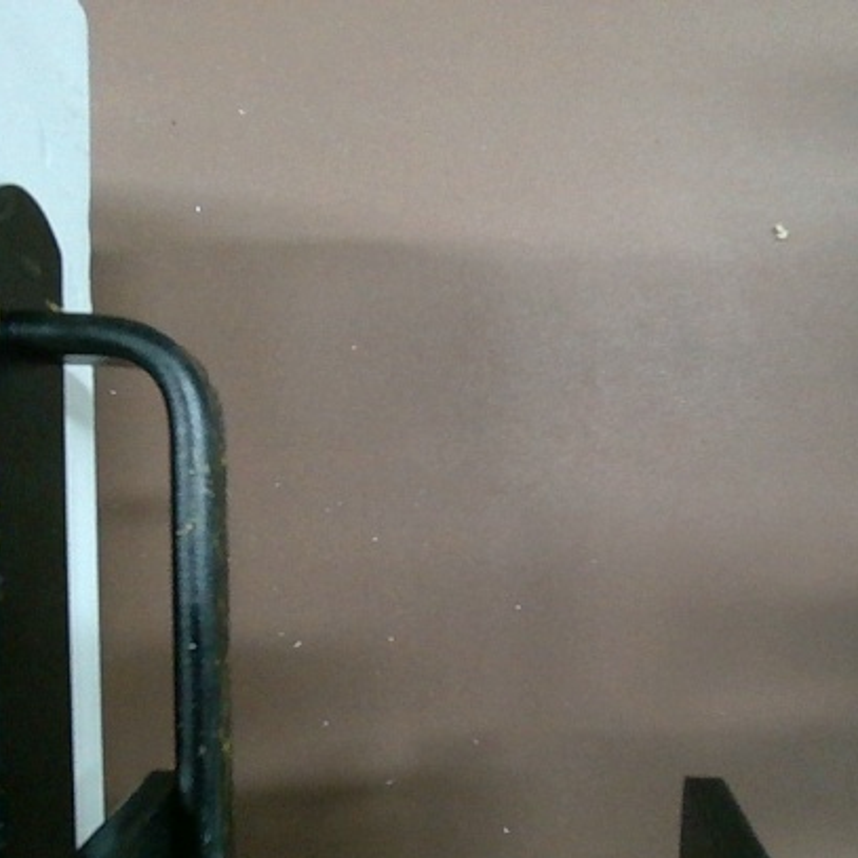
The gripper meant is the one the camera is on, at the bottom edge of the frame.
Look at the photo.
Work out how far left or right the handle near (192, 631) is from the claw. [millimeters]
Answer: About 39 mm left, I think.
